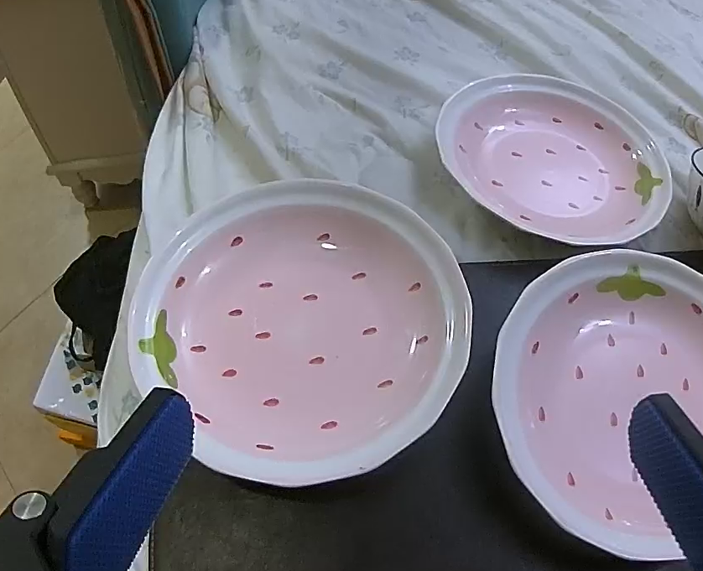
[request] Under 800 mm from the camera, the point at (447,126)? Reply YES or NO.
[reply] YES
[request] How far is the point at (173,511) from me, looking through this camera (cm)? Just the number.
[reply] 24.7
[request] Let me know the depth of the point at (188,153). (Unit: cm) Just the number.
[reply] 37.9
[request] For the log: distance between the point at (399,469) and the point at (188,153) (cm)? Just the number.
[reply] 27.6
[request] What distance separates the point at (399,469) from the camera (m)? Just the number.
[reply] 0.257
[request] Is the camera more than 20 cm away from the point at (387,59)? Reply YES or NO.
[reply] YES
